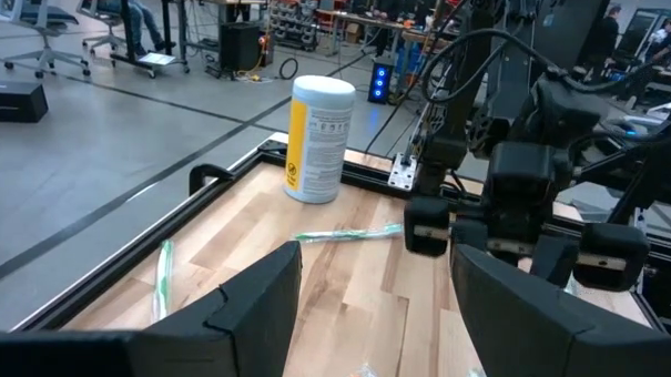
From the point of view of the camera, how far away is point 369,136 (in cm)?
347.1

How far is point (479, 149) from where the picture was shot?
0.413m

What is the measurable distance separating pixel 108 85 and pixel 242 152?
1873 mm

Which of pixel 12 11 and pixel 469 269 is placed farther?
pixel 12 11

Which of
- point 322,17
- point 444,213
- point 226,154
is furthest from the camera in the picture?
point 322,17

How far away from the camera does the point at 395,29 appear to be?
4.471 metres

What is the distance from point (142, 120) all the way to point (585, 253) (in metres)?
3.343

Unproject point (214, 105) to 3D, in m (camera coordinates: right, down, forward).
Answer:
(-1.184, -0.809, 3.560)

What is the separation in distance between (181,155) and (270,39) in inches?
114.81

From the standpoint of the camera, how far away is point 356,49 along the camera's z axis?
5.707 meters

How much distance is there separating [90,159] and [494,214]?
2.712m

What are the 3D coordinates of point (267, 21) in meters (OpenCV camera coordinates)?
(-0.887, -2.191, 4.764)

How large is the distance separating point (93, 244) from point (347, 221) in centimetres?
159.0

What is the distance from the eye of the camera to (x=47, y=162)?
227.0 cm

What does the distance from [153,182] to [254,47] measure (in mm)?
2984

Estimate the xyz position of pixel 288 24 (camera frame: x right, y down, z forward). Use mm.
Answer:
(-694, -2442, 5412)

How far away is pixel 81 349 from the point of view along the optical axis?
0.118 ft

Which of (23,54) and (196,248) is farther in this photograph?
(23,54)

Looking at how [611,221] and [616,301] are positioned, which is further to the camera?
[611,221]

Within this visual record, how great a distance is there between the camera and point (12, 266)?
153.0 centimetres

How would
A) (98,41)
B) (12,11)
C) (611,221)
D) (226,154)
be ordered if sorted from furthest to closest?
(98,41) > (12,11) > (226,154) > (611,221)

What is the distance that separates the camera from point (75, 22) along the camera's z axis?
13.135 feet

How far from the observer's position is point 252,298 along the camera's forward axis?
0.230 ft
